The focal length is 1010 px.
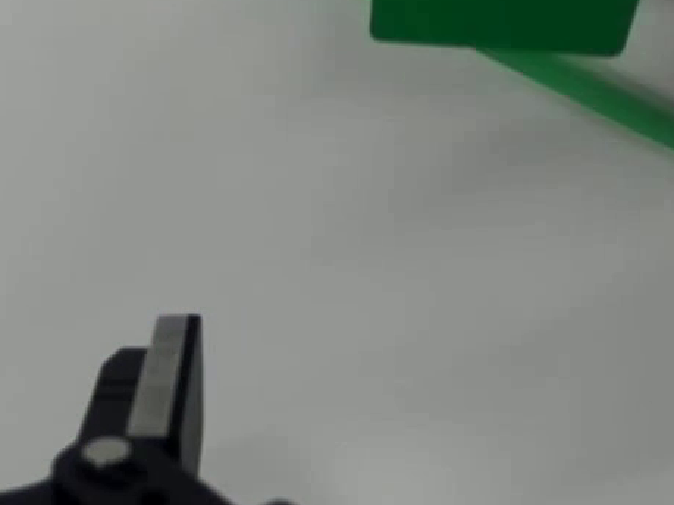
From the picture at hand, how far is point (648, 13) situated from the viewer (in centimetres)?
24.2

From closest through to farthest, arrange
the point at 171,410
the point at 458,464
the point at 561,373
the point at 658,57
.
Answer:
the point at 171,410
the point at 658,57
the point at 561,373
the point at 458,464

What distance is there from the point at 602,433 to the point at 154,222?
0.559 feet

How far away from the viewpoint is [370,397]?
1.142 ft

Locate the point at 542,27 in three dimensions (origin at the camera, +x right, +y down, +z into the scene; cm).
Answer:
(3.9, -4.3, 19.4)

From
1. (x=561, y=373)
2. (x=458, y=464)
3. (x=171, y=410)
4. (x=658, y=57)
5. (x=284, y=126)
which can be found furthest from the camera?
(x=458, y=464)

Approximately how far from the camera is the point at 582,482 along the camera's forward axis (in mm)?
371

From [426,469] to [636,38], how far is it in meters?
0.19

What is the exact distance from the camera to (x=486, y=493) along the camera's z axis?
38.1cm

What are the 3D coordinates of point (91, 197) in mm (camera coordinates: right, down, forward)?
(-73, -16, 294)

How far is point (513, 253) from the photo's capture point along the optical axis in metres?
0.30

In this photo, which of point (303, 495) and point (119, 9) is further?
point (303, 495)

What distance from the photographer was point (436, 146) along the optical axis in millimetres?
273

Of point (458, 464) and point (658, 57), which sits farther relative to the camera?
point (458, 464)

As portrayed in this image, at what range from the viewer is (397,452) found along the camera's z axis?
1.206ft

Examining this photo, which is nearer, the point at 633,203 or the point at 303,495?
the point at 633,203

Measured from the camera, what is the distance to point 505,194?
283 mm

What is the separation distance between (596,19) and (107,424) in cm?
12.3

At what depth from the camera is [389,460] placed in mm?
371

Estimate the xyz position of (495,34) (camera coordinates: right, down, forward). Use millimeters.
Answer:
(30, -42, 196)

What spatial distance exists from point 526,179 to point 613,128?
0.088 ft

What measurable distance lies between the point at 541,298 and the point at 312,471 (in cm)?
12.2

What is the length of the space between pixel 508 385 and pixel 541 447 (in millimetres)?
35
